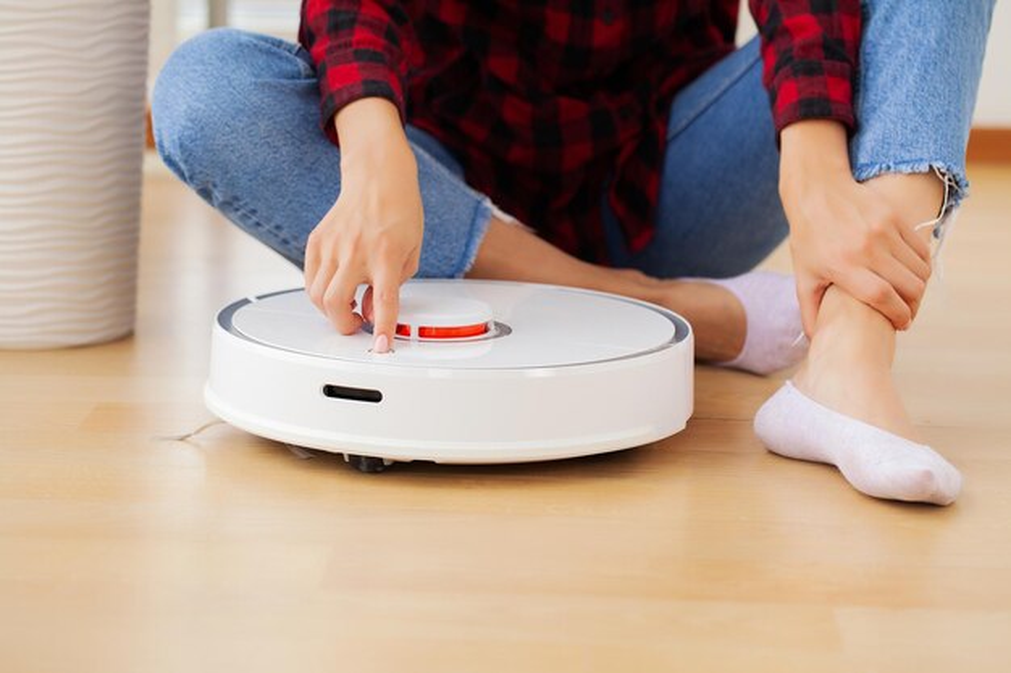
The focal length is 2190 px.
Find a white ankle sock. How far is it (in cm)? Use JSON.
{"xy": [855, 449], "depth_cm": 160.6}
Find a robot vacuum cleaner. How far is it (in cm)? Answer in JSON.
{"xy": [456, 376], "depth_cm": 158.7}
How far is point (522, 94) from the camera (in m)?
1.968
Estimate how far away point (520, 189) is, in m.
2.034
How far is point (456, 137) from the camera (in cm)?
200.0
